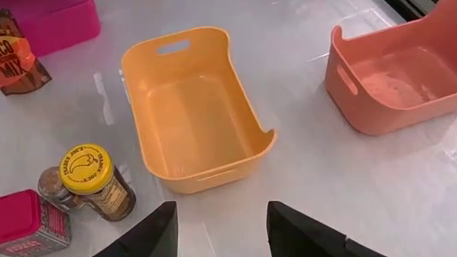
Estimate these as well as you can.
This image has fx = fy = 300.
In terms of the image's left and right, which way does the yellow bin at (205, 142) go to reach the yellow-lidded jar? left
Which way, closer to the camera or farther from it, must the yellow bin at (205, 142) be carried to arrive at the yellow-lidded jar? closer
